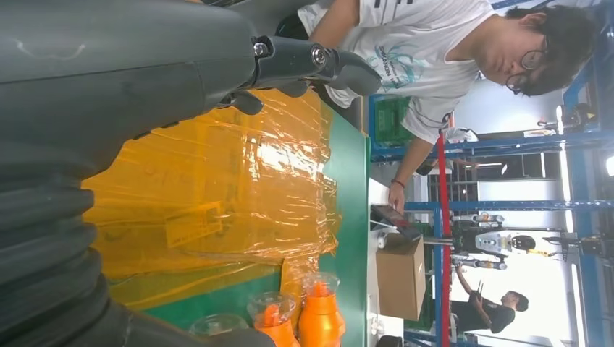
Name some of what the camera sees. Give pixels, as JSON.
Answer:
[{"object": "yellow sheet", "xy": [218, 188]}]

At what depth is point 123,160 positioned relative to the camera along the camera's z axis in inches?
10.05
